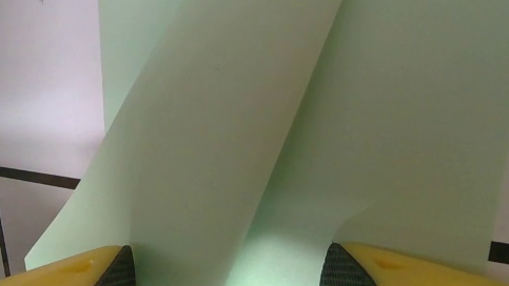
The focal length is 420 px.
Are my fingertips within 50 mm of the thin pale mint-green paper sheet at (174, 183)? Yes
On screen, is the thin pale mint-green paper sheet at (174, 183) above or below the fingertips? Above
